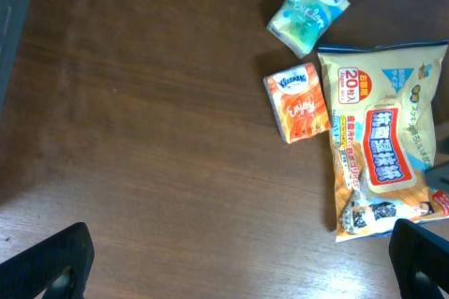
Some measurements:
To tow the orange pack closer to the centre of the photo, which side of it should the rope be tied to, left or right?

left

With 12 o'clock as straight ahead, which is closer to the direction of the orange pack for a viewer at the camera looking where it looks: 9 o'clock or 3 o'clock?

3 o'clock

